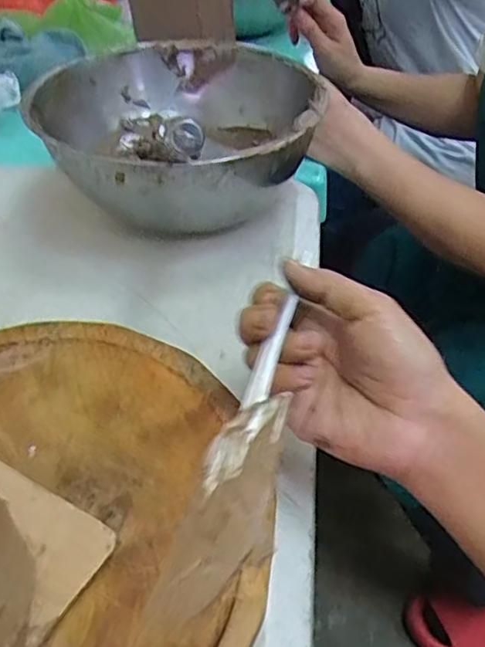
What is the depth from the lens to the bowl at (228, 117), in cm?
52.1
